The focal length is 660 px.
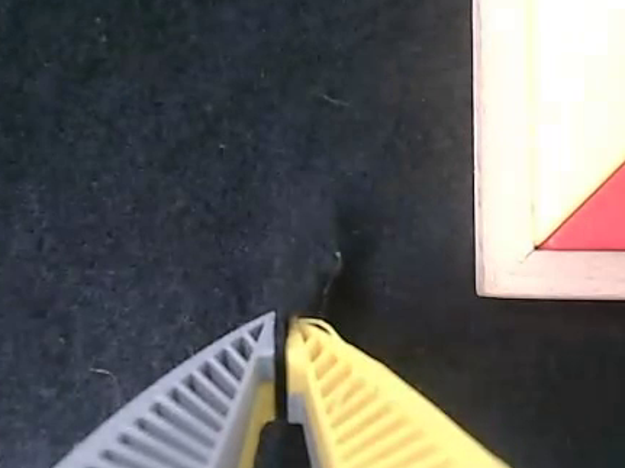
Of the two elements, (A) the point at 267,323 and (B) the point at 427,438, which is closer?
(B) the point at 427,438

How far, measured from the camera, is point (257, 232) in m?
0.143

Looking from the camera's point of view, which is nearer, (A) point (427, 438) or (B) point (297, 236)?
(A) point (427, 438)

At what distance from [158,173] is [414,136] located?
57 millimetres

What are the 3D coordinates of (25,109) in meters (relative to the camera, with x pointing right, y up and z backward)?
(-0.065, 0.028, -0.150)

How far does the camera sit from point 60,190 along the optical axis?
5.81 inches

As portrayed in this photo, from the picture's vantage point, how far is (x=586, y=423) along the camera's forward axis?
13.4cm

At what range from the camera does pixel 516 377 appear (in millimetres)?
136

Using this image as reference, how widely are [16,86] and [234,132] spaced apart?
52 mm

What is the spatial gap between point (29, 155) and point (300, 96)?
0.062 m

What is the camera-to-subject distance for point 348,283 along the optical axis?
0.461 ft

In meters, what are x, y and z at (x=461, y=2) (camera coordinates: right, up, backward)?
(0.033, 0.051, -0.145)

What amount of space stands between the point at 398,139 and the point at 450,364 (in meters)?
0.049

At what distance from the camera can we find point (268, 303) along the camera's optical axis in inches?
5.56

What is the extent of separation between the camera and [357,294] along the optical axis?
0.459 feet

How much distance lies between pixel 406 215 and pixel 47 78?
8.7cm

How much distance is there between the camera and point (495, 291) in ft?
0.449

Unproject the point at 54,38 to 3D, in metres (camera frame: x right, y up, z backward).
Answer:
(-0.059, 0.045, -0.152)

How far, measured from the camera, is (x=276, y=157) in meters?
0.145

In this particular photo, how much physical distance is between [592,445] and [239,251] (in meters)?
0.082

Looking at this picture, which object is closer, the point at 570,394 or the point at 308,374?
the point at 308,374
